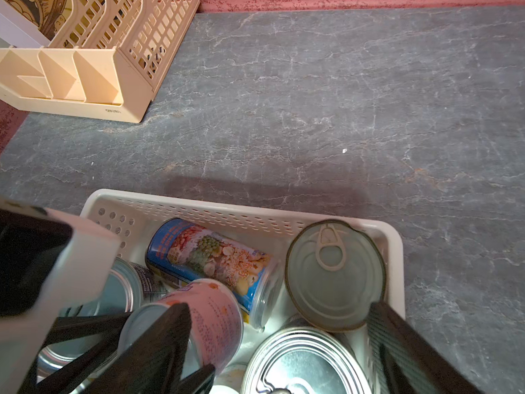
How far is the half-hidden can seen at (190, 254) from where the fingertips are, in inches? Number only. 6.6
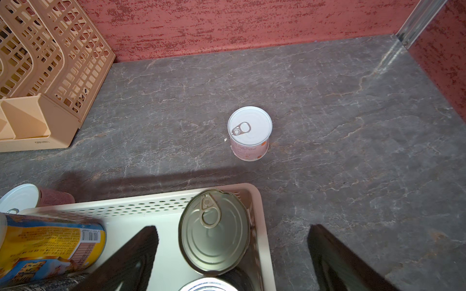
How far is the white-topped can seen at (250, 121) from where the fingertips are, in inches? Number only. 8.2
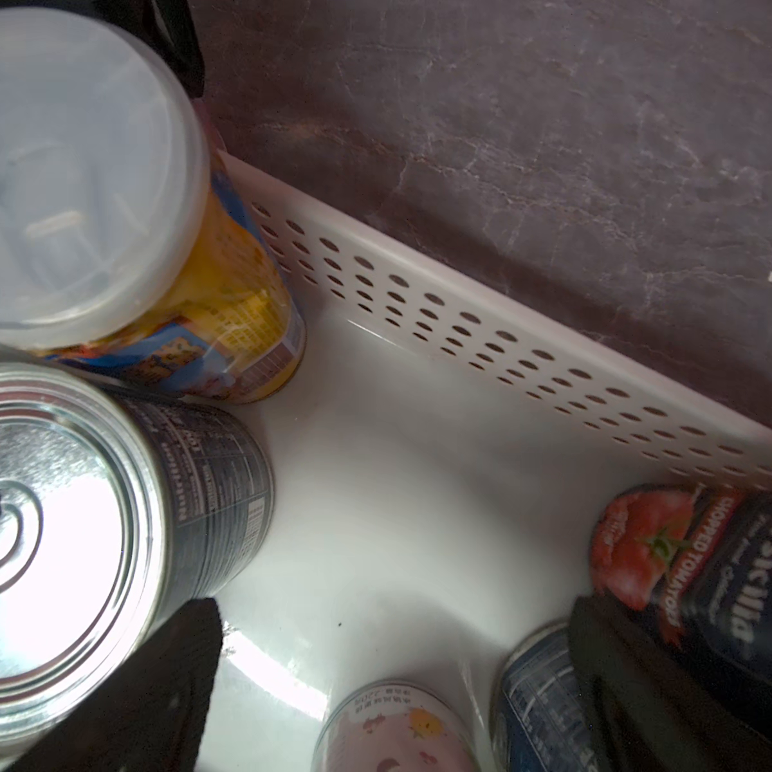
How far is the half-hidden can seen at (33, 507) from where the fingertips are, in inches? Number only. 3.7
